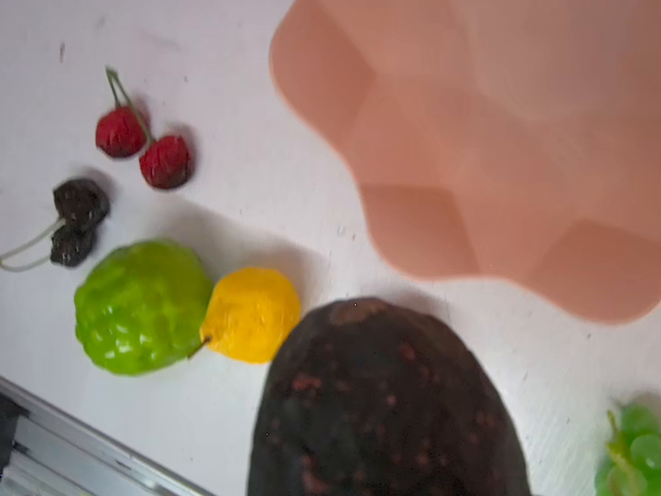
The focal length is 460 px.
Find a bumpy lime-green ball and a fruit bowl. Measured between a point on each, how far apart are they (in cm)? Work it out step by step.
Bumpy lime-green ball: pixel (144, 293), depth ≈ 24.6 cm
Fruit bowl: pixel (575, 41), depth ≈ 23.3 cm
Offset across the image ≈ 25.8 cm
Depth offset = 24.6 − 23.3 = 1.3 cm
Total distance = √(offset across the image² + depth offset²) = √(25.8² + 1.3²) = 25.8 cm
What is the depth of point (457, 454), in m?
0.07
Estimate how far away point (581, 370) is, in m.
0.26
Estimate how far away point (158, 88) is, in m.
0.29
